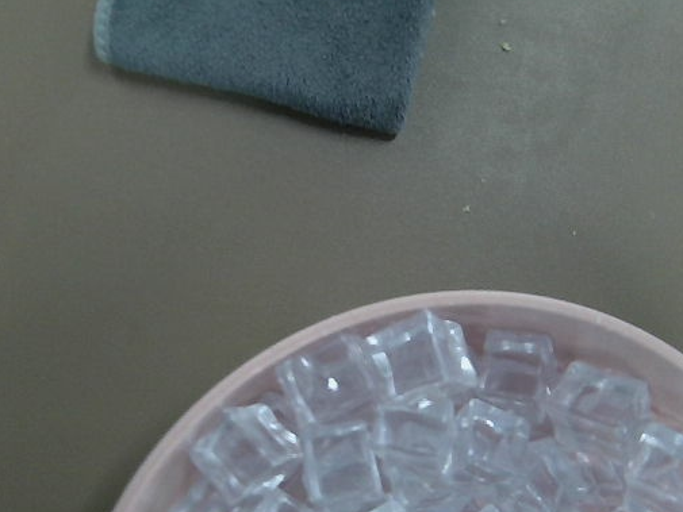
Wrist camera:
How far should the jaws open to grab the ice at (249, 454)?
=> ~2.6 cm.
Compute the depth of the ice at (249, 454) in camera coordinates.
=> ~18.0 cm.
